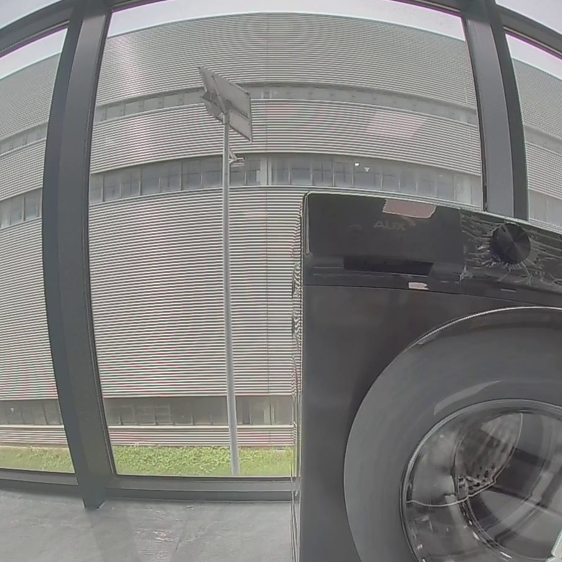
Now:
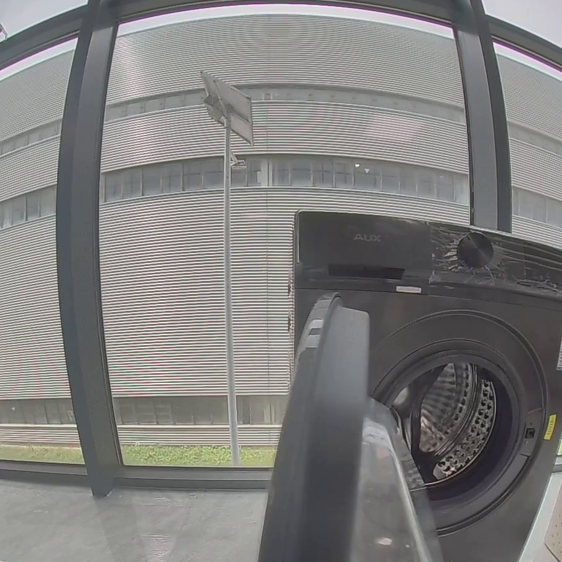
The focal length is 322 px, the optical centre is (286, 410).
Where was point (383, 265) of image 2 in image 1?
[407, 258]
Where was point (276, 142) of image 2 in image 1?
[276, 139]
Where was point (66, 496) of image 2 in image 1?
[57, 507]
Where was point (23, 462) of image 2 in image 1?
[15, 471]
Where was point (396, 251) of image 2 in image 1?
[424, 242]
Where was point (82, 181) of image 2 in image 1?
[70, 177]
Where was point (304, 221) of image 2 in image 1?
[316, 207]
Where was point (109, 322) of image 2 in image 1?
[108, 322]
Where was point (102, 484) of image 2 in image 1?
[94, 495]
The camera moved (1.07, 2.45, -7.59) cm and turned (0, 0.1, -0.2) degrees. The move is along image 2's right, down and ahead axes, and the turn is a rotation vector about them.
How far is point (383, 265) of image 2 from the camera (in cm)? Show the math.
Match in image 1: (407, 258)
Lens distortion: too large to triangulate
Depth by eye ~ 45.0 cm
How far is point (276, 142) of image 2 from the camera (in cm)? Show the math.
Match in image 1: (276, 139)
Lens distortion: too large to triangulate
Depth by eye ~ 92.4 cm
